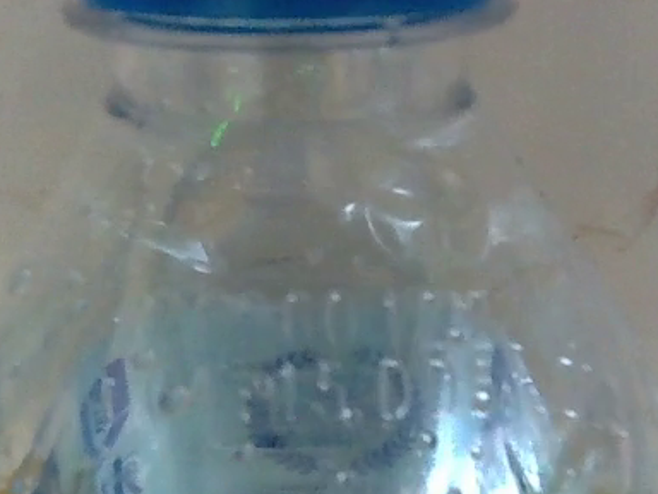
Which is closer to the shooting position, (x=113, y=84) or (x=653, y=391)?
(x=113, y=84)

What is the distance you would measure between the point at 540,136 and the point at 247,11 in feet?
0.13

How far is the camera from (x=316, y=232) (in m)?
0.09

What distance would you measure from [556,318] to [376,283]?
28 mm

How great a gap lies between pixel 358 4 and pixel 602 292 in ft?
0.18

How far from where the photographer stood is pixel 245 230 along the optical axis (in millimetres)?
88

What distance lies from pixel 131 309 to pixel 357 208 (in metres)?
0.03

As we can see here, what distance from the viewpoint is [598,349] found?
0.345 ft

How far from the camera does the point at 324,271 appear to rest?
0.301ft

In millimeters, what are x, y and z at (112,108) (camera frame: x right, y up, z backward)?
(-26, 17, -80)

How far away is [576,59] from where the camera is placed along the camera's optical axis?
8.6cm

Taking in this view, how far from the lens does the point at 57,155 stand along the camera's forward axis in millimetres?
82

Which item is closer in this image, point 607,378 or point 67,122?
point 67,122

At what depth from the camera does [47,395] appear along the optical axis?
93mm

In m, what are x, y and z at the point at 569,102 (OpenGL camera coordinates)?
(0.031, 0.018, -0.088)

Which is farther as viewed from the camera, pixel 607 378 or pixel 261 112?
pixel 607 378

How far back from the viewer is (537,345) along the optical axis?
0.10 meters
